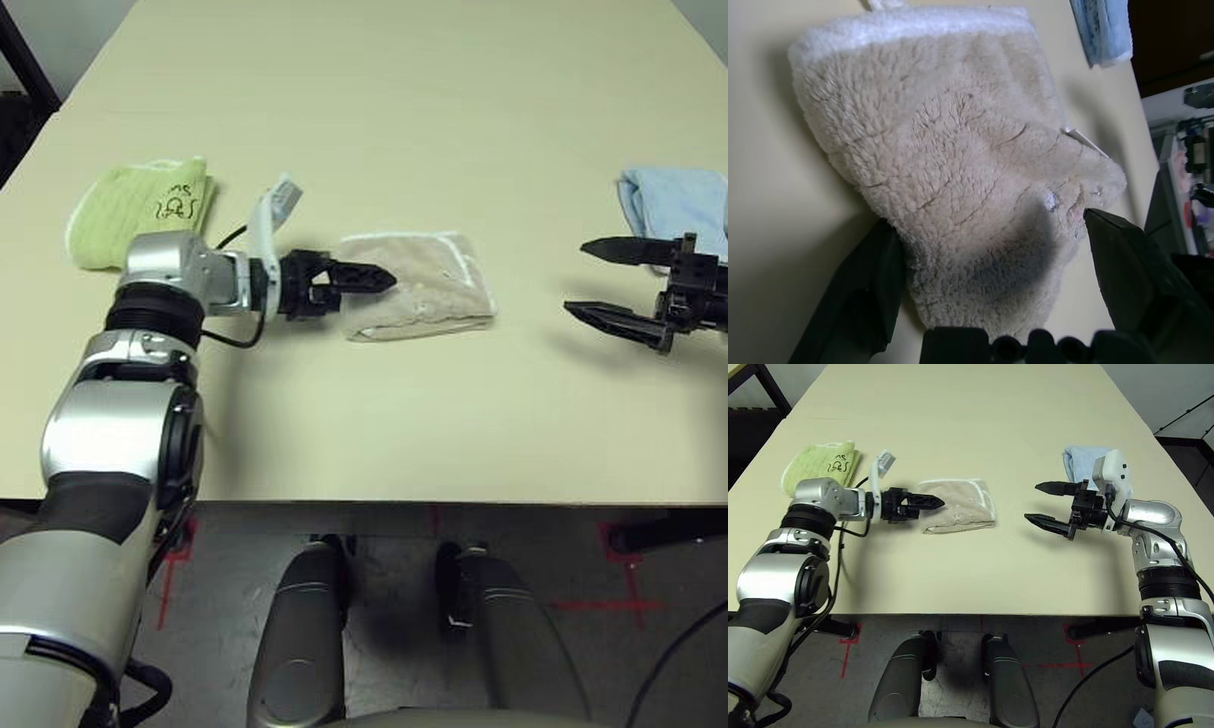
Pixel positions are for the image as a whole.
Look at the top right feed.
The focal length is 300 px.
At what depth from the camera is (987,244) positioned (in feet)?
0.387

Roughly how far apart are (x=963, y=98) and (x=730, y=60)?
77mm

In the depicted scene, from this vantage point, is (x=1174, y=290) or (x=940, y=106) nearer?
(x=1174, y=290)

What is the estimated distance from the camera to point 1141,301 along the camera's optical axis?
7.8 centimetres

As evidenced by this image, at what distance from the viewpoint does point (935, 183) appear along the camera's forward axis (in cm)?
10.6

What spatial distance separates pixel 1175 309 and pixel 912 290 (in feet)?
0.259

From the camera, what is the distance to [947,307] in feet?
0.358

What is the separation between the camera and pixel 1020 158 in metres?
0.139

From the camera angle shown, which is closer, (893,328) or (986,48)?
(893,328)

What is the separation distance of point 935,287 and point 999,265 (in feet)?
0.091

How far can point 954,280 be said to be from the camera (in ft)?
0.360

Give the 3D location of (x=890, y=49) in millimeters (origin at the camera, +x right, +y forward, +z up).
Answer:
(-28, 102, 46)

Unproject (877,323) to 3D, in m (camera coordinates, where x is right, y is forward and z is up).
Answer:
(-0.026, 0.083, -0.039)

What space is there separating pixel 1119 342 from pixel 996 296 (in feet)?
0.202

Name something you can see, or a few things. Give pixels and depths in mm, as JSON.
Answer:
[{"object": "towel", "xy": [955, 174], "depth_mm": 113}]

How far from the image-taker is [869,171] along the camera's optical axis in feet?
0.314

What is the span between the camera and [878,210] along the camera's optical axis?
3.84 inches
